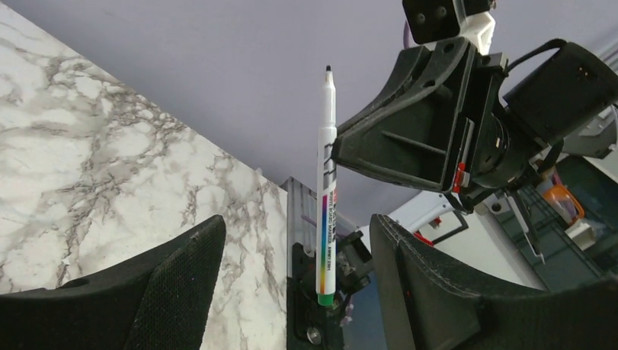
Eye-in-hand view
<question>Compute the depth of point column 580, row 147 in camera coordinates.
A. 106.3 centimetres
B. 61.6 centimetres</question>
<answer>B.</answer>
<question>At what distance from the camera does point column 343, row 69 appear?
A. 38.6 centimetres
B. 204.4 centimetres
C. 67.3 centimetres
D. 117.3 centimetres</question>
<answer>C.</answer>
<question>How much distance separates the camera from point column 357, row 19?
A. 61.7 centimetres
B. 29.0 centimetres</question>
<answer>A.</answer>
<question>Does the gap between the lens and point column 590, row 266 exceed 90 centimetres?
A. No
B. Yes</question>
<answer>B.</answer>
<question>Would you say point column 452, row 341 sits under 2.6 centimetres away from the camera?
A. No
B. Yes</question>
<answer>A.</answer>
